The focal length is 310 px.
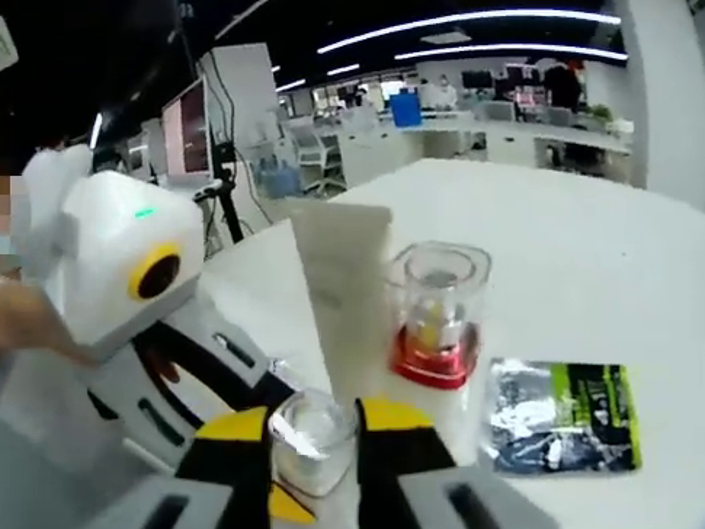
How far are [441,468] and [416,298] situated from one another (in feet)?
0.203

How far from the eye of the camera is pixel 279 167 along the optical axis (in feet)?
11.633

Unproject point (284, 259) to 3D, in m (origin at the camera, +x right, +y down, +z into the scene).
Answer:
(-0.118, -0.009, 0.518)

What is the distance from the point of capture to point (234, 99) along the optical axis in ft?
12.184

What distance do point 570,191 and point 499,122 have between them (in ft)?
8.360

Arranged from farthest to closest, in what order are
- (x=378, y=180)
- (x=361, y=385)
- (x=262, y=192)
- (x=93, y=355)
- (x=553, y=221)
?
1. (x=262, y=192)
2. (x=378, y=180)
3. (x=553, y=221)
4. (x=361, y=385)
5. (x=93, y=355)

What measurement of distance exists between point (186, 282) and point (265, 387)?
0.066 m

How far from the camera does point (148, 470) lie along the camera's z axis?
0.579 feet

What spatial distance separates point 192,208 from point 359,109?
10.373 ft

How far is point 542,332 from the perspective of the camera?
0.276 m

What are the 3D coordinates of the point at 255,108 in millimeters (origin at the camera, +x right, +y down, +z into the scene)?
(-1374, -2317, 3910)

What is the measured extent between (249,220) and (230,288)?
1809mm

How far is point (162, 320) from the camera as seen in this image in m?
0.128

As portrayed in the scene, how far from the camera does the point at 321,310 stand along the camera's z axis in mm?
154

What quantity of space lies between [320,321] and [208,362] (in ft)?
0.205

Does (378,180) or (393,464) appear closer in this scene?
(393,464)

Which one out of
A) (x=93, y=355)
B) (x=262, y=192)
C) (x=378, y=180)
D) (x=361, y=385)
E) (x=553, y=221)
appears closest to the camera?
(x=93, y=355)

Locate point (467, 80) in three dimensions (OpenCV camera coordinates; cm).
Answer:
(197.5, -299.3, 412.0)

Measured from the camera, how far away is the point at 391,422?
8.8 cm

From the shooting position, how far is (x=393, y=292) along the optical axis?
0.121 m

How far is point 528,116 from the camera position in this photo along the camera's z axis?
2.790m

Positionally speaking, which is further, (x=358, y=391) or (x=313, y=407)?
(x=358, y=391)
